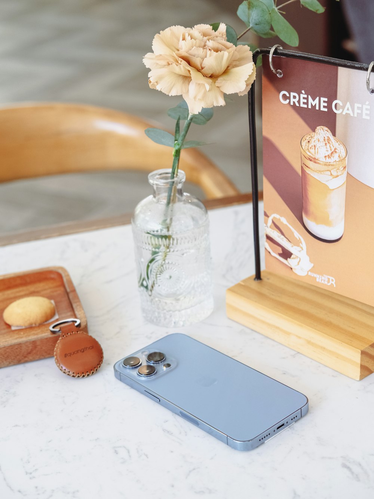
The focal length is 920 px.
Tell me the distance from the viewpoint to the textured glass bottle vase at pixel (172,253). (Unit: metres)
0.77 metres
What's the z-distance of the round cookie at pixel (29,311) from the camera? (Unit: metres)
0.78 metres
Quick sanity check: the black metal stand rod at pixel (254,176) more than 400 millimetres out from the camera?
yep
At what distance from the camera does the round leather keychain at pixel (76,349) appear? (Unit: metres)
0.73 metres
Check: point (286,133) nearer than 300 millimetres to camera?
nope
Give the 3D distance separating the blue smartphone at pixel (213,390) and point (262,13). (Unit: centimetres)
29 centimetres
